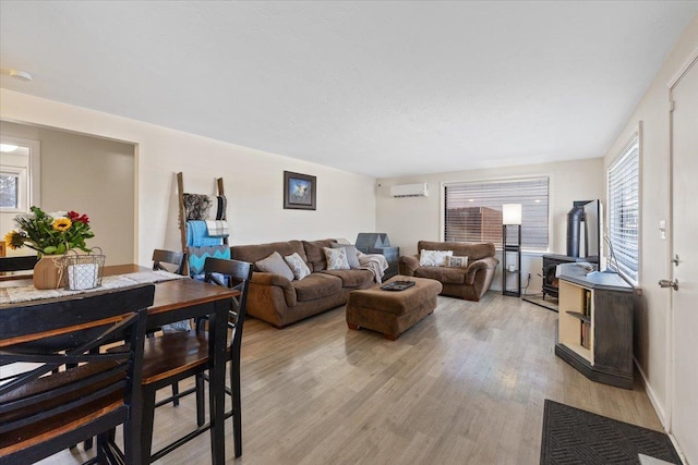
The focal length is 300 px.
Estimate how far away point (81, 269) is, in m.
1.388
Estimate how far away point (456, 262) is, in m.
5.277
